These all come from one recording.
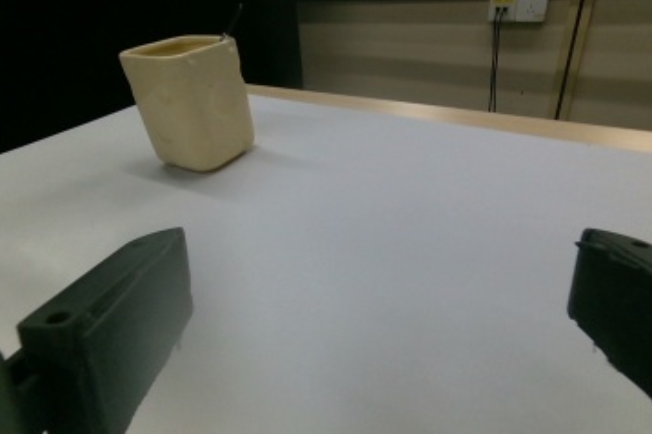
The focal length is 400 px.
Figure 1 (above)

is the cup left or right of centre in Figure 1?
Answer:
Left.
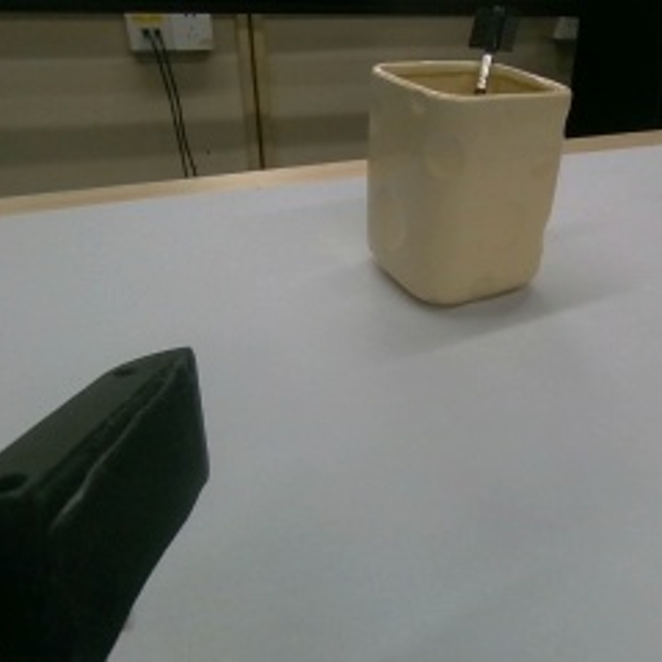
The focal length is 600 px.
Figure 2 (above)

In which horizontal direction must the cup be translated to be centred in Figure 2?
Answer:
Left.
